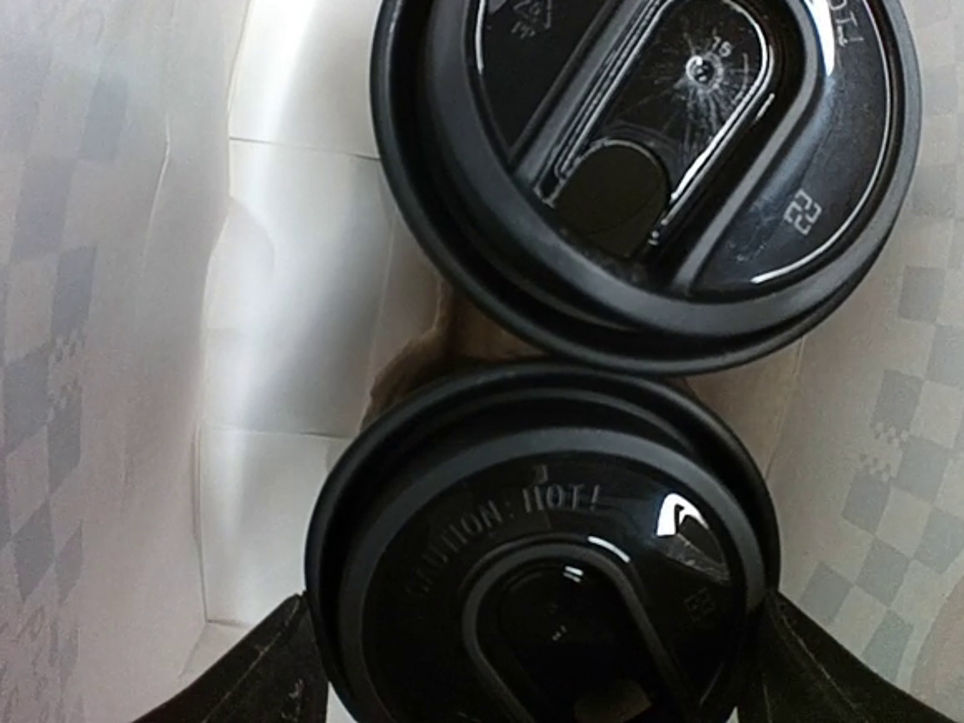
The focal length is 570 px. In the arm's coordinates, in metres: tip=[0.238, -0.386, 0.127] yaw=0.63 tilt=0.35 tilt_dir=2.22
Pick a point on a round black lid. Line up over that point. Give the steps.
Round black lid: at (541, 543)
Going straight down, the gripper lands at: (532, 628)
Offset right in the picture ≈ 0.001 m
Offset up in the picture ≈ 0.025 m
Picture right, in the arm's axes = (cos(yaw), sin(yaw)) = (cos(0.63), sin(0.63)) = (0.808, 0.589)
Picture up, in the arm's axes = (-sin(yaw), cos(yaw)) = (-0.589, 0.808)
Move = offset right · picture right + offset up · picture up = 0.001 · (0.808, 0.589) + 0.025 · (-0.589, 0.808) = (-0.014, 0.021) m
Goal = tip + move = (0.238, -0.386) + (-0.014, 0.021) = (0.224, -0.365) m
Distance to move = √((-0.014)² + 0.021²) = 0.025 m
Already lined up (within 0.02 m)? 0.025 ≥ 0.02, so no
